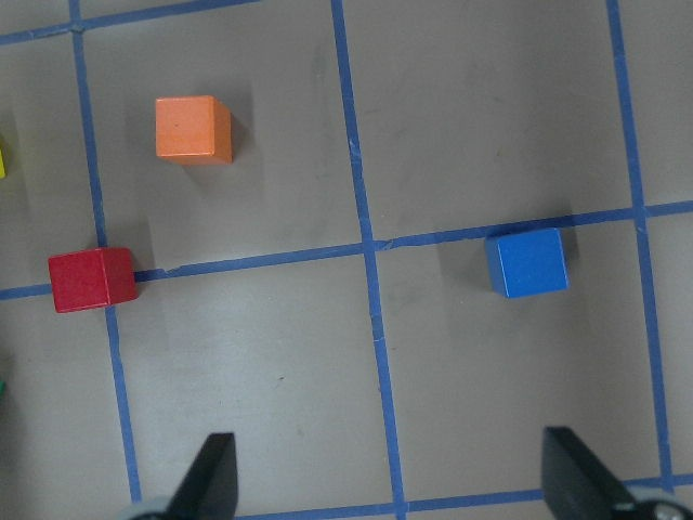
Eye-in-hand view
If the frame were rotated by two half-turns, where would the red block at (90, 278) sit relative to the blue block at (525, 260), right or left? left
If I'm looking into the lens and want the blue block at (525, 260) moved next to the red block at (90, 278), do I move it to my left or right? right
